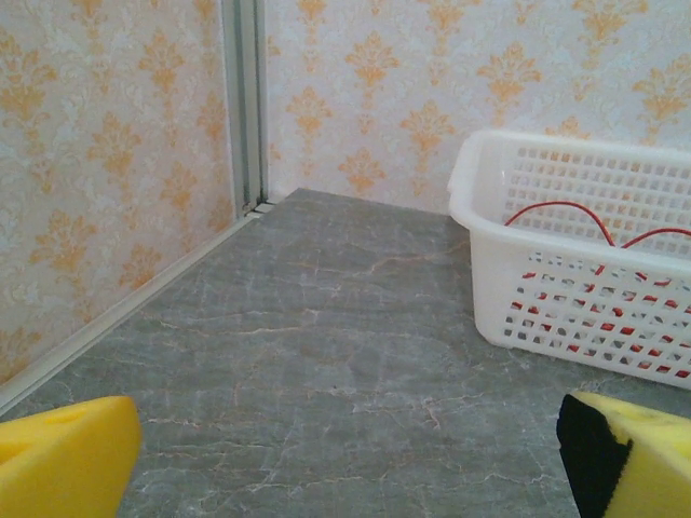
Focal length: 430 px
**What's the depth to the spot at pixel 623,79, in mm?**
394 millimeters

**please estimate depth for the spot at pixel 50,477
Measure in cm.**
6.9 centimeters

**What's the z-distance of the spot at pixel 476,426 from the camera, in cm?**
24.4 centimeters

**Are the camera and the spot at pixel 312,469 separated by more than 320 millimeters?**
No

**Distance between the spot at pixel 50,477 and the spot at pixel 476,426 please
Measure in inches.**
8.8 inches

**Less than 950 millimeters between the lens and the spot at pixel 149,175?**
Yes

